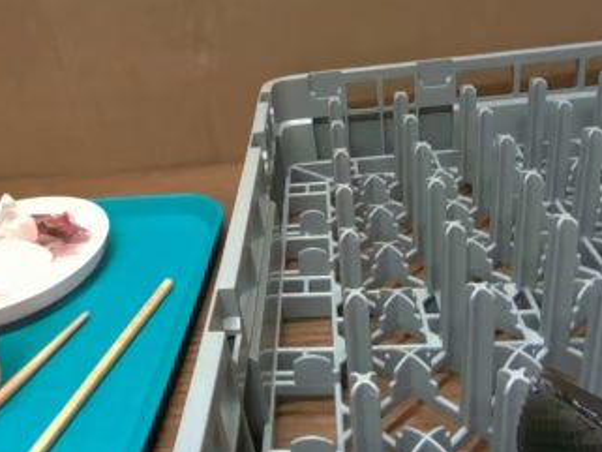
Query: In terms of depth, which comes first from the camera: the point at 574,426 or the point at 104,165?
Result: point at 574,426
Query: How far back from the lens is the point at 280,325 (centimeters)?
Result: 40
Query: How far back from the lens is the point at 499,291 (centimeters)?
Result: 40
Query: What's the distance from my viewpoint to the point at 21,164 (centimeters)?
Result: 67
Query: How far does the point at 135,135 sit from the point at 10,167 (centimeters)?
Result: 17
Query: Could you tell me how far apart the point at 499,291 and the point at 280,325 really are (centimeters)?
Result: 14
